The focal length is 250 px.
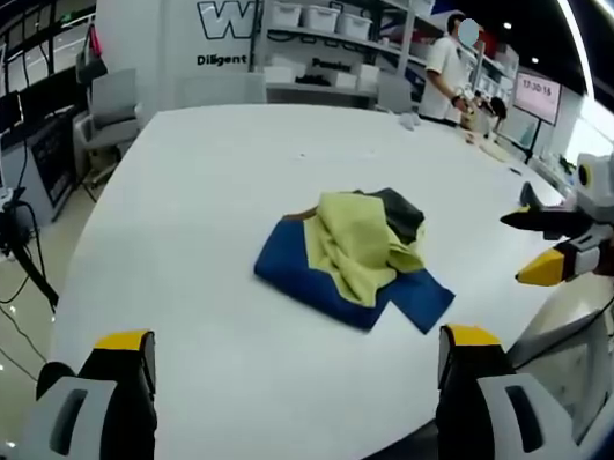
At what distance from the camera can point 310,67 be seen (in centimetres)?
241.0

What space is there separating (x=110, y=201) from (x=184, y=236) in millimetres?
213

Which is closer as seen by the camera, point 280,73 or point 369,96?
point 280,73

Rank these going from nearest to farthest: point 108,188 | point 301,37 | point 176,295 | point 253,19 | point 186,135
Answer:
point 176,295 → point 108,188 → point 186,135 → point 253,19 → point 301,37

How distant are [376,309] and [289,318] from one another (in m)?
0.105

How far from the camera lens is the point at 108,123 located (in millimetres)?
1450

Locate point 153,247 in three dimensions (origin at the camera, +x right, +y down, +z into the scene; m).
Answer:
(-0.224, 0.028, 0.309)

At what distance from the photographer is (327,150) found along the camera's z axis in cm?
64.7

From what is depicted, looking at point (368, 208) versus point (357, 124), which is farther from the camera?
point (357, 124)

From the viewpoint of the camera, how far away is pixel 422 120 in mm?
1323

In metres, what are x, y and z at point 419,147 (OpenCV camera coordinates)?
(0.431, -0.310, 0.830)

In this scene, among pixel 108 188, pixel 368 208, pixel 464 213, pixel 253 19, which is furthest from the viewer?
pixel 253 19

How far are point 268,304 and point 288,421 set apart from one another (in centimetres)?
13.9

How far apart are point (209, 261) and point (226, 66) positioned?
258.6cm

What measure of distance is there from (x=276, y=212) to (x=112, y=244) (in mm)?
283

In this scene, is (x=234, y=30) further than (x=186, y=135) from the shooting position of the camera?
Yes

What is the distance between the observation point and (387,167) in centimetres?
62.4

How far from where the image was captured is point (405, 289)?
0.318m

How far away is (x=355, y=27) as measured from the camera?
174.2 cm

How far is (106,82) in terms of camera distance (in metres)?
1.267

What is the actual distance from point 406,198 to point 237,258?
15.15 inches

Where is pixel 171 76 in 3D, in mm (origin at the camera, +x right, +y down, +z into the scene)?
(-1371, -1567, 1870)

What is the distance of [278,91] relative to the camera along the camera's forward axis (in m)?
2.330
